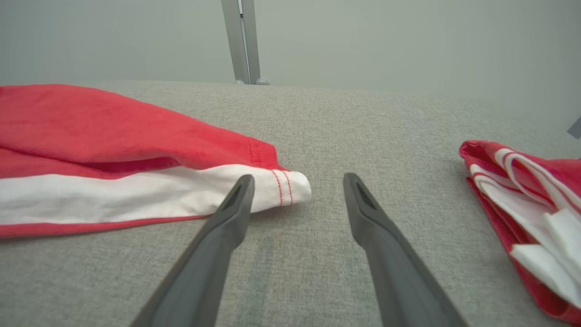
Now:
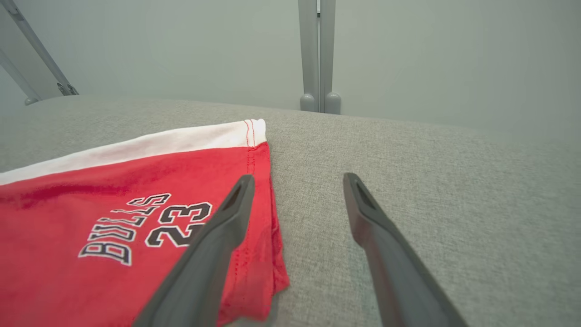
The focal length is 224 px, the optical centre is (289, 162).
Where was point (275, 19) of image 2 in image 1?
[202, 14]
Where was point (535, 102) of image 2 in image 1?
[413, 81]
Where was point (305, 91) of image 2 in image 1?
[236, 78]
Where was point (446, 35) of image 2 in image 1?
[343, 29]
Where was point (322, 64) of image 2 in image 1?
[249, 54]
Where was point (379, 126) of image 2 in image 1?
[281, 89]
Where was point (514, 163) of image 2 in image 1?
[362, 103]
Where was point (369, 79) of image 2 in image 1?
[290, 67]
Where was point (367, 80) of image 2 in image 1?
[289, 68]
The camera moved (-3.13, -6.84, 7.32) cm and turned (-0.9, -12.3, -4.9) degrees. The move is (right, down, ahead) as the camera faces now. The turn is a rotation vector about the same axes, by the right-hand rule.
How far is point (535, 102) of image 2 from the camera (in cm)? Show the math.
Match in image 1: (413, 81)
Lens distortion: too large to triangulate
Depth: about 42.9 cm
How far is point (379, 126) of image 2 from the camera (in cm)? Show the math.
Match in image 1: (281, 89)
Lens distortion: small
With the camera's turn undone = (281, 89) rotated by (0.9, 12.3, 4.9) degrees = (336, 85)
Disparity in x = 336 - 379 = -43 px
Pixels from centre = 336 - 289 = 47 px
Depth = (focal length * move right - pixels from centre * move ahead) / disparity = (224 * (-3.13) - 47 * 7.32) / (-43) = (-701.12 - 344.04) / (-43) = -1045.16 / (-43) = 24.3 cm
